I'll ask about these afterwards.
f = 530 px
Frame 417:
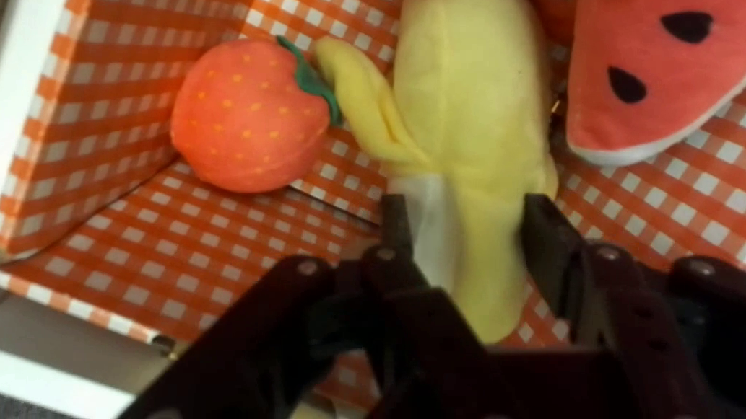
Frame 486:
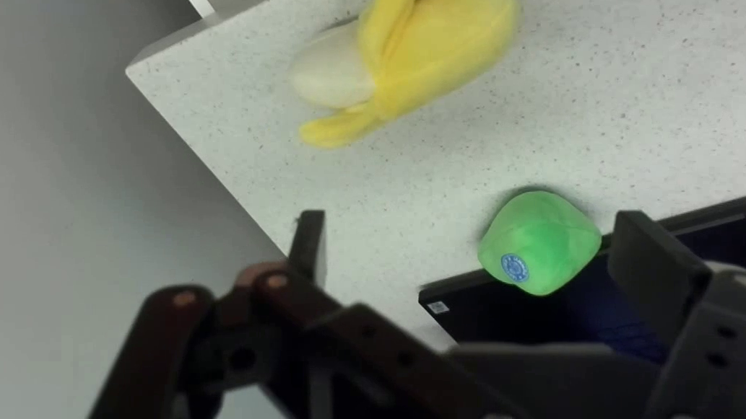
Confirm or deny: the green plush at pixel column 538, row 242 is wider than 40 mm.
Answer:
Yes.
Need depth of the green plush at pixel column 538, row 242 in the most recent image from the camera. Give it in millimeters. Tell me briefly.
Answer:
335 mm or so.
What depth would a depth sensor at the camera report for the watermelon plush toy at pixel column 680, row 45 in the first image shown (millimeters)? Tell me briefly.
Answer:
132 mm from the camera.
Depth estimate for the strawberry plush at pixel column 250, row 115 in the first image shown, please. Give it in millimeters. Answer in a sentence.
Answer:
The strawberry plush at pixel column 250, row 115 in the first image shown sits about 170 mm away.
